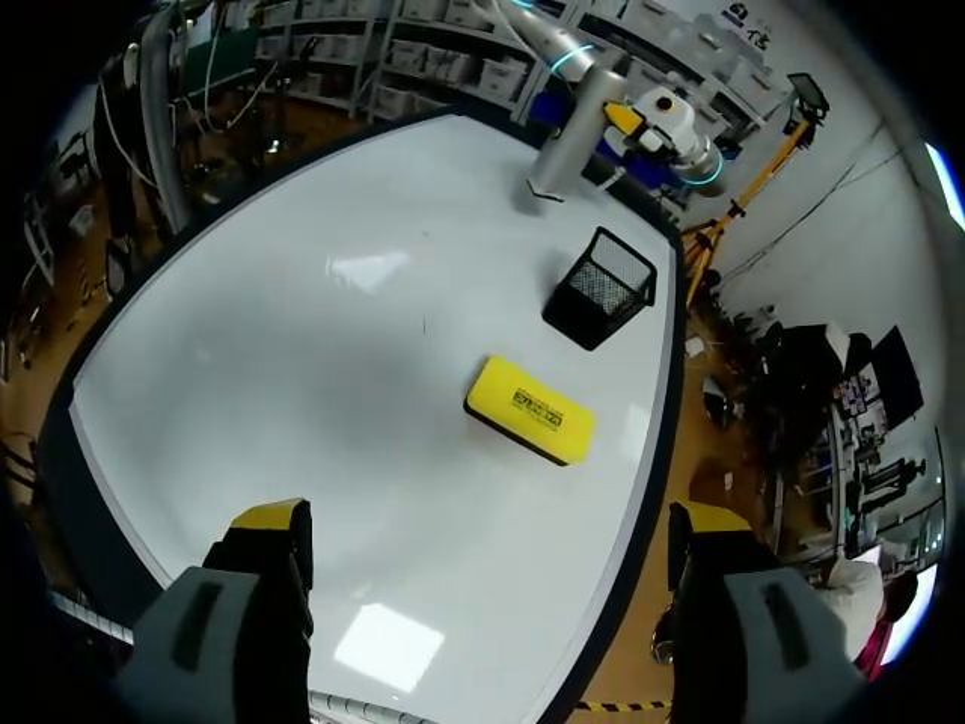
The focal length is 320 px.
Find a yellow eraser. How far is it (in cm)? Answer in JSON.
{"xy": [510, 400], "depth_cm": 26.6}
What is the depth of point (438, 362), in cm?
27.5
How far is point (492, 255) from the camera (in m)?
0.36
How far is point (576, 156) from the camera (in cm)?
29.4
